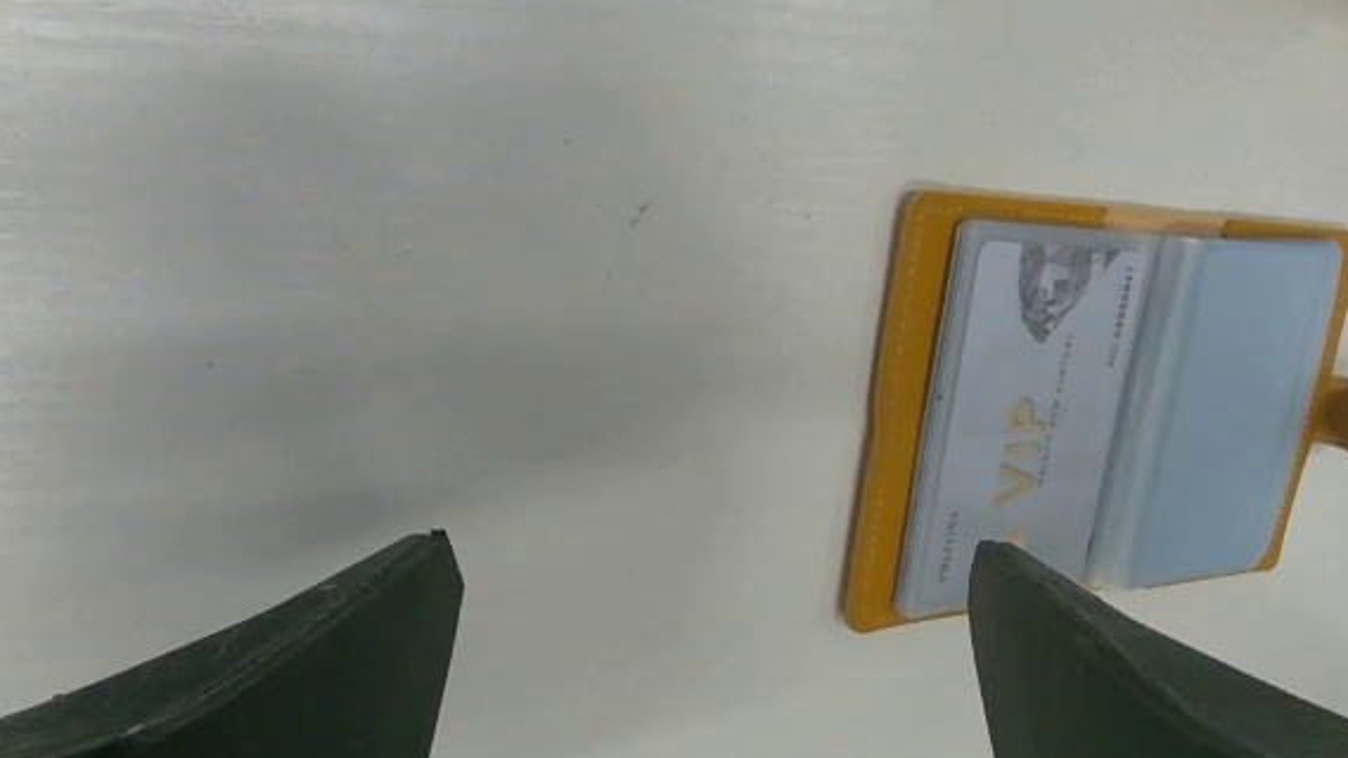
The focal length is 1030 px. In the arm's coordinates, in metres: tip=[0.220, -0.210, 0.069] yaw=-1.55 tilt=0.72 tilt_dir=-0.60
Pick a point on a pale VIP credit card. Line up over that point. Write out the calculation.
Pale VIP credit card: at (1045, 278)
Spot straight below the gripper: (583, 436)
Offset right in the picture ≈ 0.109 m
Offset up in the picture ≈ 0.025 m
Picture right, in the arm's axes = (cos(yaw), sin(yaw)) = (cos(-1.55), sin(-1.55)) = (0.021, -1.000)
Picture up, in the arm's axes = (-sin(yaw), cos(yaw)) = (1.000, 0.021)
Move = offset right * picture right + offset up * picture up = 0.109 * (0.021, -1.000) + 0.025 * (1.000, 0.021) = (0.027, -0.108) m
New position = tip + move = (0.220, -0.210) + (0.027, -0.108) = (0.247, -0.318) m
Length of the move = sqrt(0.027^2 + (-0.108)^2) = 0.111 m
Already lined up (within 0.02 m)? 0.111 >= 0.02, so no
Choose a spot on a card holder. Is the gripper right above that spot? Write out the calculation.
Card holder: at (1233, 401)
Spot straight below the gripper: (583, 436)
Offset right in the picture ≈ 0.178 m
Offset up in the picture ≈ -0.013 m (measured in the arm's xy plane; from this camera angle, the point appears above the landing spot)
Picture right, in the arm's axes = (cos(yaw), sin(yaw)) = (cos(-1.55), sin(-1.55)) = (0.021, -1.000)
Picture up, in the arm's axes = (-sin(yaw), cos(yaw)) = (1.000, 0.021)
Move = offset right * picture right + offset up * picture up = 0.178 * (0.021, -1.000) + (-0.013) * (1.000, 0.021) = (-0.009, -0.178) m
New position = tip + move = (0.220, -0.210) + (-0.009, -0.178) = (0.211, -0.388) m
Length of the move = sqrt((-0.009)^2 + (-0.178)^2) = 0.178 m
Lined up (within 0.02 m)? 0.178 >= 0.02, so no
